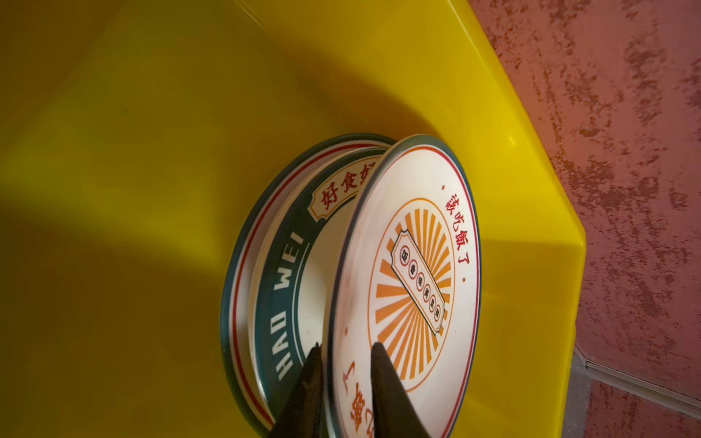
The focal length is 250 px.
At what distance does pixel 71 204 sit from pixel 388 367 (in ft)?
0.466

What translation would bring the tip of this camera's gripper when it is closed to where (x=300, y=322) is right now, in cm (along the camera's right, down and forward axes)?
(-2.4, 0.1, 3.6)

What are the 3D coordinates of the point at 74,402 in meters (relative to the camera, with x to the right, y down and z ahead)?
(-0.117, 0.074, 0.105)

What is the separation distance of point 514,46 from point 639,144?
113 millimetres

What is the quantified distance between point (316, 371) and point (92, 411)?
0.111 meters

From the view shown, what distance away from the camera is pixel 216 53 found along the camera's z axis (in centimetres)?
13.3

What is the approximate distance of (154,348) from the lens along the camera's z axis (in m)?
0.120

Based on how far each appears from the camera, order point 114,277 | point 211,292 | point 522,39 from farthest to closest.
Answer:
point 522,39 > point 211,292 > point 114,277

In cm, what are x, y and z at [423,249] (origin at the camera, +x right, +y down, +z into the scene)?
(4.9, 1.9, 16.0)

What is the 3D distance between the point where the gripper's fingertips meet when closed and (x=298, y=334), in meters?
0.043

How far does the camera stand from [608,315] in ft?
1.329

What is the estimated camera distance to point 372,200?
0.355ft

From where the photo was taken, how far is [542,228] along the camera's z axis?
0.220 meters

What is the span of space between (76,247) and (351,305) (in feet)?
0.394

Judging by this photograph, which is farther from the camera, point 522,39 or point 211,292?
point 522,39

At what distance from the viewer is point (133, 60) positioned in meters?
0.114

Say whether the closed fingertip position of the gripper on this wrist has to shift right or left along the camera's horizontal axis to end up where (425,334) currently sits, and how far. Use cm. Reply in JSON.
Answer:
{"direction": "right", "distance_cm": 5.2}

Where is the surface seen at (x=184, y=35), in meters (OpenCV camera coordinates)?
(-0.083, -0.086, 0.125)

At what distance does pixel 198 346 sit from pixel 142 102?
11.8cm

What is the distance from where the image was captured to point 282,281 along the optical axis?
0.403 ft

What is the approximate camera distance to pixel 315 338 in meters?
0.135

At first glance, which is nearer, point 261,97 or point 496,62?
point 496,62

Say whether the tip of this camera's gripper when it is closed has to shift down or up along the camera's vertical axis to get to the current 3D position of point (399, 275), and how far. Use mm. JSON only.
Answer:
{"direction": "up", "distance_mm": 20}

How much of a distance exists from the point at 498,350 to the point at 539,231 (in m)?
0.111

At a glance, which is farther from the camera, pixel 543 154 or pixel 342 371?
pixel 543 154

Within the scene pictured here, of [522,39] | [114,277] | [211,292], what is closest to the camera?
[114,277]

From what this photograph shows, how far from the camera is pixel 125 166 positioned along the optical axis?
0.114 meters
